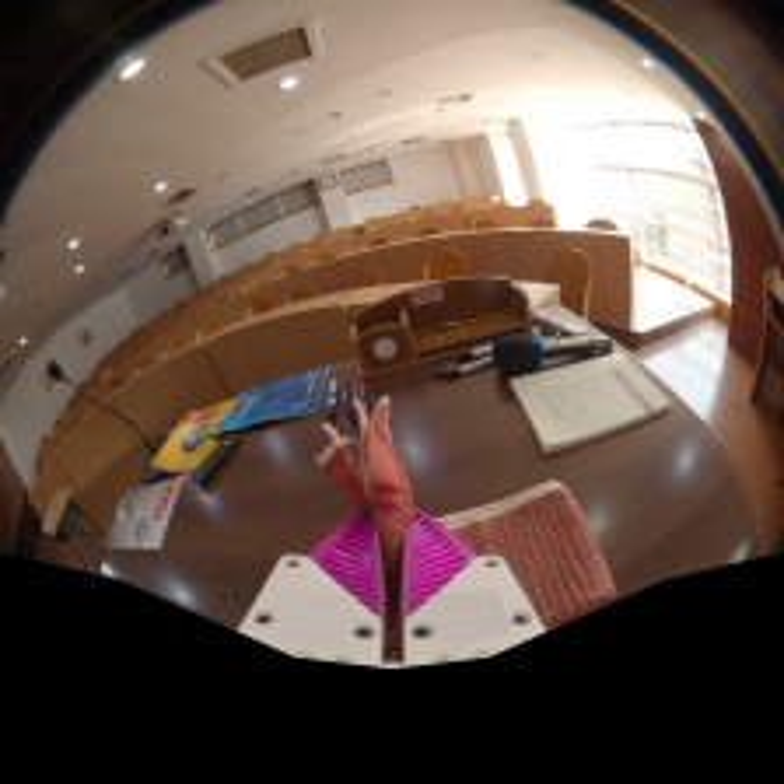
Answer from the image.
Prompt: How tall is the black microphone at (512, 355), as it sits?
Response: approximately 5.6 centimetres

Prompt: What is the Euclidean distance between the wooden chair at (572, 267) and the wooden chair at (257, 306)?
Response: approximately 309.2 centimetres

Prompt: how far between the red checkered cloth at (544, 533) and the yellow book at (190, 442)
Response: approximately 78.6 centimetres

